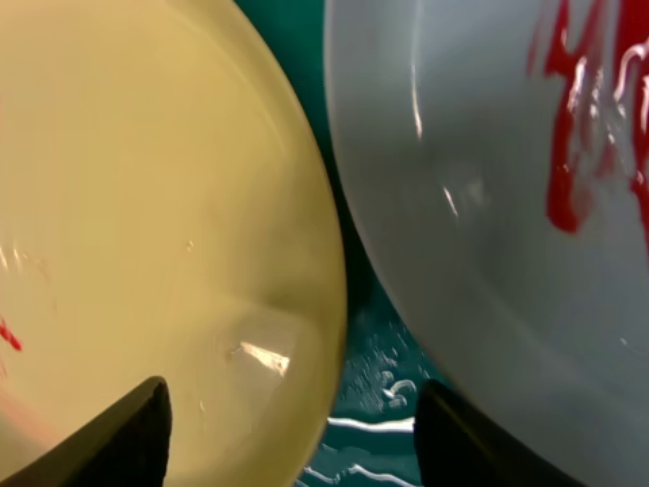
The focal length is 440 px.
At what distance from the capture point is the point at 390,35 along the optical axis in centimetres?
9.9

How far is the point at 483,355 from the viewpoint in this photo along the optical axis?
11.1 cm

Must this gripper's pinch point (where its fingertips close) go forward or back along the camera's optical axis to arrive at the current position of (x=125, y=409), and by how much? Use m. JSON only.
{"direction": "back", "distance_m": 0.021}

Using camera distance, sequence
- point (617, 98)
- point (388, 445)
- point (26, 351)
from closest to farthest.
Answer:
1. point (617, 98)
2. point (388, 445)
3. point (26, 351)

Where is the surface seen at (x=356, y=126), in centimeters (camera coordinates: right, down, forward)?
(0.7, -2.7, 10.3)

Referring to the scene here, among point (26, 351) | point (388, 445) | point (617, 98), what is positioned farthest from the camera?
point (26, 351)

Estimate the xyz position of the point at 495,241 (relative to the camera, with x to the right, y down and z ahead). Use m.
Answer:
(0.040, 0.000, 0.106)

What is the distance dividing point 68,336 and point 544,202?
14.8 cm

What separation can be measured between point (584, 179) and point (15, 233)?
166mm

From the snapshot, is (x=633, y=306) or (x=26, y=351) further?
(x=26, y=351)

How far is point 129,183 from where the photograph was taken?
4.95 inches

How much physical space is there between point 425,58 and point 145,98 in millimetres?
76

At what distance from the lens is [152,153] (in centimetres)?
12.2

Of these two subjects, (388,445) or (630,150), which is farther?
(388,445)

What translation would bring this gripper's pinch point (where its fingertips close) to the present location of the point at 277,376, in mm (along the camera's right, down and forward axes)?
(-6, 4, 31)

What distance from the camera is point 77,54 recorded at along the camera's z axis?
0.122 metres

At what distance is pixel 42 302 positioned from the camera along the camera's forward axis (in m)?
0.142

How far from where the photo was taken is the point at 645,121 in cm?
9.4

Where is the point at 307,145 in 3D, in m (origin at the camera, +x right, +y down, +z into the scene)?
(-0.004, -0.024, 0.109)

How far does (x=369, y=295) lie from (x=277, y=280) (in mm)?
25

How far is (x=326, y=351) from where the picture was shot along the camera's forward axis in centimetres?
11.9

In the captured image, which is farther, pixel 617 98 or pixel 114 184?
pixel 114 184

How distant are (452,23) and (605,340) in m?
0.079

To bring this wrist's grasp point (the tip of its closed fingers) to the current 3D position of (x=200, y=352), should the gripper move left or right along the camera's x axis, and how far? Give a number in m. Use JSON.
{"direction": "left", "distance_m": 0.030}

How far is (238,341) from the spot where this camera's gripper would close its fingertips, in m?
0.037

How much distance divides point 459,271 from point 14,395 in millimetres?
162

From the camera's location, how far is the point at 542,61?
0.095m
